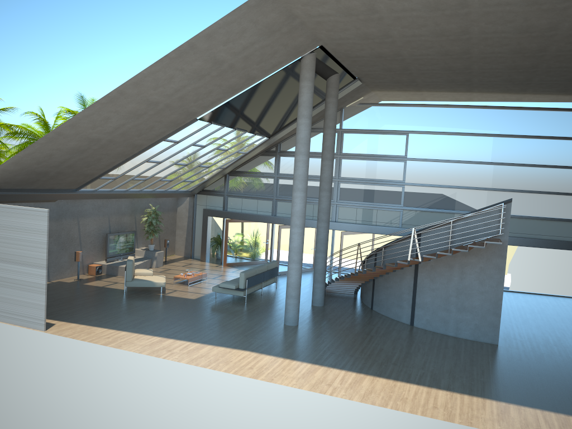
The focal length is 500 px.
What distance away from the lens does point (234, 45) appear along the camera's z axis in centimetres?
1041

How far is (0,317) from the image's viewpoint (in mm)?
11628

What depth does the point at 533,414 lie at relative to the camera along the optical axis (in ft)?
27.9

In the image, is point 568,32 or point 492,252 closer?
point 568,32

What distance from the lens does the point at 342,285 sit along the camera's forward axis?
15615 millimetres

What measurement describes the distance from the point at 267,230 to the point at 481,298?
1104 centimetres

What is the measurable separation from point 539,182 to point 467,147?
2670 millimetres

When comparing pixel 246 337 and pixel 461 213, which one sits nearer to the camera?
pixel 246 337

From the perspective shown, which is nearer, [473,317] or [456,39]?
[456,39]

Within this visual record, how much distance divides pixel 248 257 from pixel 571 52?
1391cm

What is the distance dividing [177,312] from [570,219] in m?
13.2

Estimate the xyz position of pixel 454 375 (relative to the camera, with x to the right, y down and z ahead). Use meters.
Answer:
(3.42, 3.27, 10.06)

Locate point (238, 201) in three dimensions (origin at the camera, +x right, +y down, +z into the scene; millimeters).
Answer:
(-1962, -522, 20588)

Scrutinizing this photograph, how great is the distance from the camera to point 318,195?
19.0m

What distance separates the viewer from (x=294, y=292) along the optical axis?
12725 mm

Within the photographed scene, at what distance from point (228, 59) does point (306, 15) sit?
1969mm

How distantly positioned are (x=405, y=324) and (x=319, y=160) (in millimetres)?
7620

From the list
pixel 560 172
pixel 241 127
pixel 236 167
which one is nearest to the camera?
pixel 241 127

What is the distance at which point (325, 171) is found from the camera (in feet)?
48.2

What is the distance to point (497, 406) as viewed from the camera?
8.74 m

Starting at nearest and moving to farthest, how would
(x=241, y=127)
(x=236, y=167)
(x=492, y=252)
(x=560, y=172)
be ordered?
1. (x=492, y=252)
2. (x=241, y=127)
3. (x=560, y=172)
4. (x=236, y=167)

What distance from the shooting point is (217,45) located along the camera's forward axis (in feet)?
33.2

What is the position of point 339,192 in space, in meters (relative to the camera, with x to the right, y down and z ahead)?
(2.01, -0.81, 18.67)
